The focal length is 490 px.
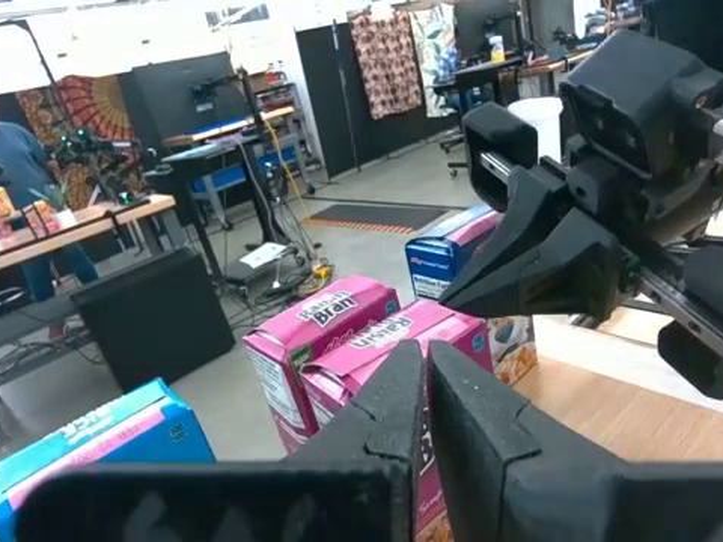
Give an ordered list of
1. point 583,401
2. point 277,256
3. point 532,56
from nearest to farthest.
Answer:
point 583,401 < point 277,256 < point 532,56

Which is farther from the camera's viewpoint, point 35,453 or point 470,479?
point 35,453

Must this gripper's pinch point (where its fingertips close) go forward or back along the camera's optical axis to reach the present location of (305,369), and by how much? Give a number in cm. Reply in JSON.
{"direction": "forward", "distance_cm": 10.0}

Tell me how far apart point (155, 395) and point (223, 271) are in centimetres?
333.8

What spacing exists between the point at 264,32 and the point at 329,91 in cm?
88.7

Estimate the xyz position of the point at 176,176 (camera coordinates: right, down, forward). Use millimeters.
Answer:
(-1155, -590, 3101)

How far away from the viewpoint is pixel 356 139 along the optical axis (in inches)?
220.98

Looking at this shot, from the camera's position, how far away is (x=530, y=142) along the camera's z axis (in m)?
0.263

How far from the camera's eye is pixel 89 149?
10.030 feet

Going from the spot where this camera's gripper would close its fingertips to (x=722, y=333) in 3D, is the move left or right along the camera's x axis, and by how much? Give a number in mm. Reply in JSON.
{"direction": "right", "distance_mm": 125}

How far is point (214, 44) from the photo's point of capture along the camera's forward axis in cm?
484.8

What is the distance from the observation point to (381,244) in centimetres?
356.4

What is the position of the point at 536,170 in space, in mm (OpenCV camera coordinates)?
(89, -51, 246)

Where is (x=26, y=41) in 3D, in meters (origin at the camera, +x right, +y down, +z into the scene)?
(-2.462, -1.689, 3.661)

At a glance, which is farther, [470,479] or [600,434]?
[600,434]

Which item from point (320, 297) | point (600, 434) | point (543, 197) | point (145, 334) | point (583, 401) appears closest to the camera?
point (543, 197)

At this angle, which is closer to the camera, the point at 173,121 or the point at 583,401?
the point at 583,401

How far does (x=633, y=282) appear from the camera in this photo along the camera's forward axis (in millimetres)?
214

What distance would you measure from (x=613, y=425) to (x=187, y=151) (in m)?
3.203

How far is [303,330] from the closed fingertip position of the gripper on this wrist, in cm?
12.7

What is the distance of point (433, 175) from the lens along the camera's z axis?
494.9 centimetres

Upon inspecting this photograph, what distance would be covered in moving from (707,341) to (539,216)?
0.286ft

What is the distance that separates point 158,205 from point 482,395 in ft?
8.872

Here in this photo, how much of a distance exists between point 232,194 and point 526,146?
4.644 meters

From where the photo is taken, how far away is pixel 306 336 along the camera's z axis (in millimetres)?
228

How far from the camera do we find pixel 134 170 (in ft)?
9.602

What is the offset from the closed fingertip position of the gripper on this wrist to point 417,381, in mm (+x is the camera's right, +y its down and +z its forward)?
(-5, -1, -27)
